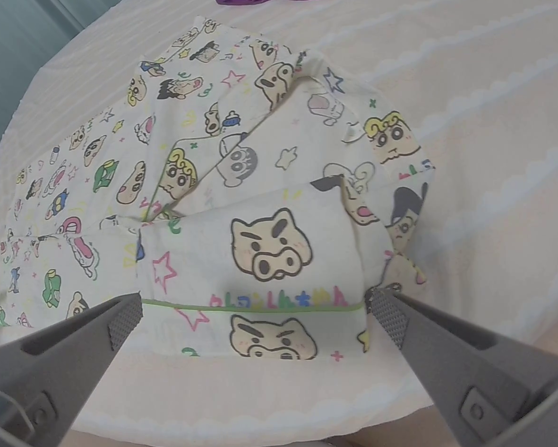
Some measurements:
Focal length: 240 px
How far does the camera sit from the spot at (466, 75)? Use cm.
roughly 17.1 cm
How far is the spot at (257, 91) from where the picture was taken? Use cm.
roughly 20.6 cm
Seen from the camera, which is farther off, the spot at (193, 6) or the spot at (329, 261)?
the spot at (193, 6)
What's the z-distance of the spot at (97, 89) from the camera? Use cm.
roughly 36.0 cm
